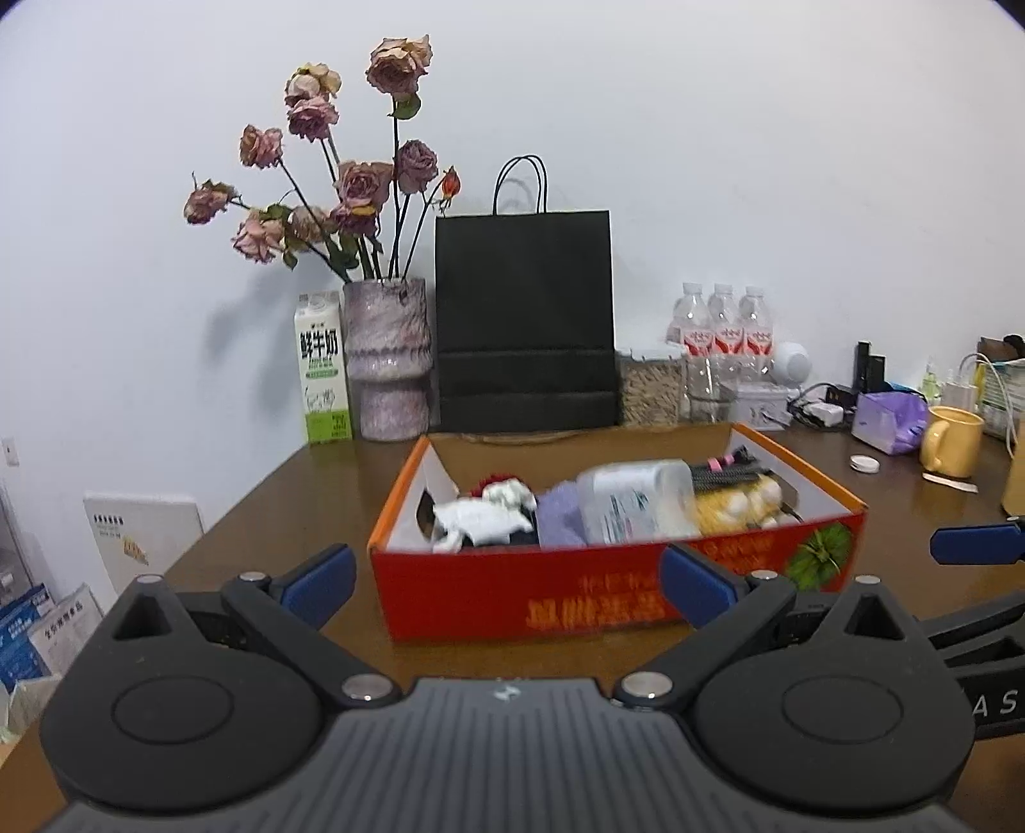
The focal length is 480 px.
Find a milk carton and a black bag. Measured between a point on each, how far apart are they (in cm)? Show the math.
Milk carton: at (318, 313), depth: about 68.4 cm
Black bag: at (521, 284), depth: about 66.5 cm
Difference in the image plane: about 31.2 cm
Depth difference = 68.4 - 66.5 = 1.9 cm
Distance = sqrt(difference in the image plane^2 + depth difference^2) = sqrt(31.2^2 + 1.9^2) = 31.3 cm
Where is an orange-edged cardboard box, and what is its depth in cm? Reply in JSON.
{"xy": [489, 591], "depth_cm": 26.5}
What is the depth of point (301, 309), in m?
0.688
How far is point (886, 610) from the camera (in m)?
0.068
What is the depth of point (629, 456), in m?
0.487
